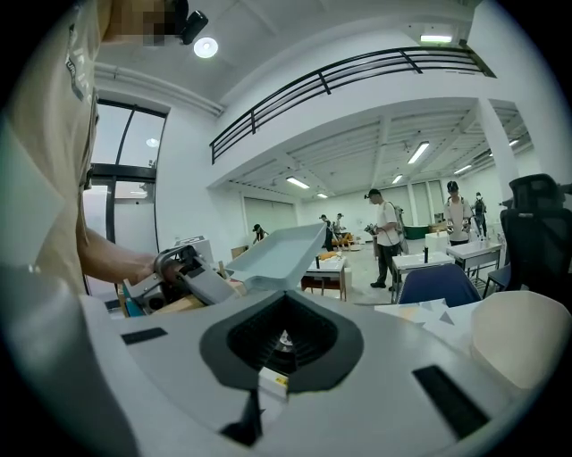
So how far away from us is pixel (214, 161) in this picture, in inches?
Approx. 117.9 in.

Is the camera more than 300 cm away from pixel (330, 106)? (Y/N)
N.

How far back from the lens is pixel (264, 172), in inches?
Approx. 131.4 in.

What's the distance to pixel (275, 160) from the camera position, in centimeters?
Approx. 276.9 cm.

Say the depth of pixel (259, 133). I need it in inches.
Approx. 78.5 in.

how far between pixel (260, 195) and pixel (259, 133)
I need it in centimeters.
Approx. 258.7 cm.

